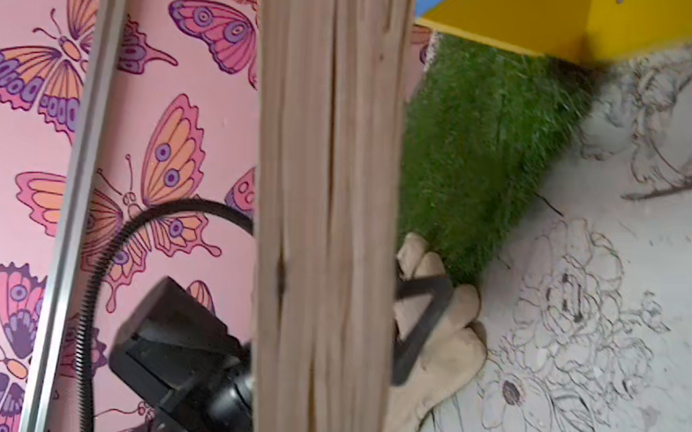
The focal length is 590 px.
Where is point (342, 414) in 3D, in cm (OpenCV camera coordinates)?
(-0.1, 2.6, 8.5)

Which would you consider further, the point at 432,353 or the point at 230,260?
the point at 230,260

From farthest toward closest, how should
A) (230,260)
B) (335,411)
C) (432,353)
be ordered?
(230,260) > (432,353) > (335,411)

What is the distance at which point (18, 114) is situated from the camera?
70.4 centimetres

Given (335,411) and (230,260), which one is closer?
(335,411)

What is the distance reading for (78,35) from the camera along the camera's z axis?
27.85 inches

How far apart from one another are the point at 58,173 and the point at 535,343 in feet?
1.925

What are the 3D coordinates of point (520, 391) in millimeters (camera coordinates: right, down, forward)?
(121, 116, 437)

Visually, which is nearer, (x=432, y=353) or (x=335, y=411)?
(x=335, y=411)

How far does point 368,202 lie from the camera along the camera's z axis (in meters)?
0.083

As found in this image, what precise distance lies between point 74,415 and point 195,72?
0.445m

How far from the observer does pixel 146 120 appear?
73.6 cm

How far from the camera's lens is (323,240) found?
0.081m

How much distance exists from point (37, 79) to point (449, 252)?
53.6 centimetres

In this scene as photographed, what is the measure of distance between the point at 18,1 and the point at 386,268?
2.521 ft

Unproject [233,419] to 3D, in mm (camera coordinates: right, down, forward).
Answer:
(-81, 134, 421)

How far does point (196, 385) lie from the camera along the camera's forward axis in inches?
16.45

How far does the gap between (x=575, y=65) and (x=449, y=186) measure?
0.527ft

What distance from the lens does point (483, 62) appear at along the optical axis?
532 millimetres

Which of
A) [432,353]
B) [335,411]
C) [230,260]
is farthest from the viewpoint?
[230,260]

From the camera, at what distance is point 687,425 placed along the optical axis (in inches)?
11.98

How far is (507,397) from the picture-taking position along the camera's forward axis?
0.448 meters

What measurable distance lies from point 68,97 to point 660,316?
2.186 feet
